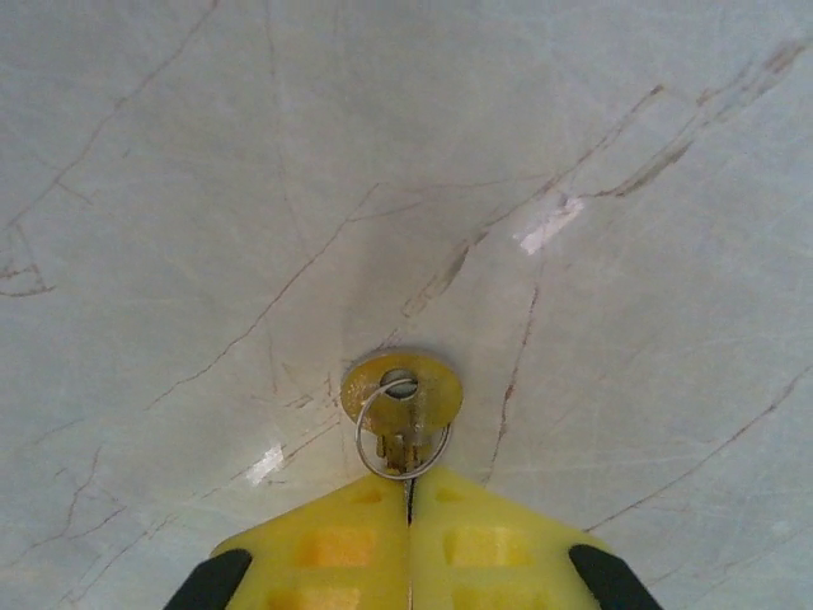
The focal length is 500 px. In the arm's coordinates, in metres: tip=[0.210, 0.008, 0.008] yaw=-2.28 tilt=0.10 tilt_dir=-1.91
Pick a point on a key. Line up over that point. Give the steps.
Key: at (400, 394)
Where the gripper would land: (407, 487)
Error right in the image ≈ -0.001 m
Error up in the image ≈ 0.023 m
Image right, in the arm's axes = (cos(yaw), sin(yaw)) = (cos(-2.28), sin(-2.28)) = (-0.651, -0.759)
Image up, in the arm's axes = (-sin(yaw), cos(yaw)) = (0.759, -0.651)
Move = error right × image right + error up × image up = -0.001 × (-0.651, -0.759) + 0.023 × (0.759, -0.651) = (0.018, -0.014) m
Target = tip + move = (0.210, 0.008) + (0.018, -0.014) = (0.228, -0.006) m
Distance to move = √(0.018² + (-0.014)²) = 0.023 m
Lined up already (within 0.02 m)? 0.023 ≥ 0.02, so no
